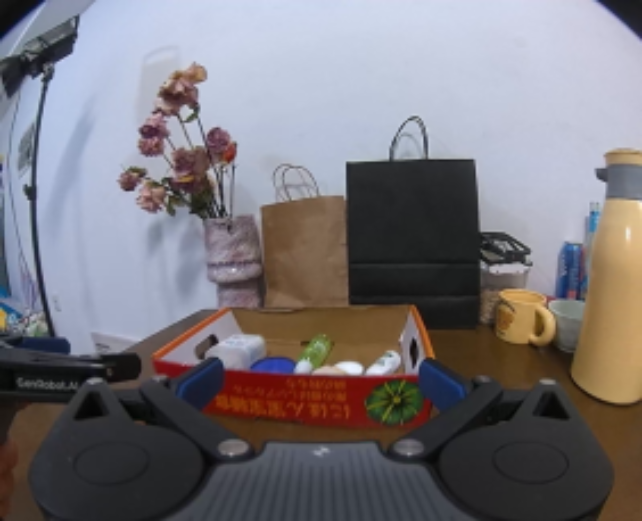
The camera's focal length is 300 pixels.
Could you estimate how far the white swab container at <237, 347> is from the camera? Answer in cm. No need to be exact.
roughly 42 centimeters
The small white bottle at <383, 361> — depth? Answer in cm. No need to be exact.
roughly 38 centimeters
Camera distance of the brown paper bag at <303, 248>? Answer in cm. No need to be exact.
roughly 65 centimeters
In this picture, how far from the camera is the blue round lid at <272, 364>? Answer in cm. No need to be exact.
roughly 42 centimeters
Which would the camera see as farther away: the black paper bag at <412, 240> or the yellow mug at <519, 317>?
the black paper bag
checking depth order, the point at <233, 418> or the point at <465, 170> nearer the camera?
the point at <233, 418>
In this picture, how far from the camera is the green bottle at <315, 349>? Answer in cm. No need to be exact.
roughly 43 centimeters
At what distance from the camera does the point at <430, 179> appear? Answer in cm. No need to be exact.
roughly 50 centimeters
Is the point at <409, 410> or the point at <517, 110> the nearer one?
the point at <409, 410>
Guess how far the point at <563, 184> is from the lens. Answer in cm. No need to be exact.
roughly 51 centimeters
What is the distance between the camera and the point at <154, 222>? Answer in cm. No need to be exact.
roughly 82 centimeters
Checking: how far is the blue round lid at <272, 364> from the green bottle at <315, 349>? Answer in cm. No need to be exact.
roughly 7 centimeters
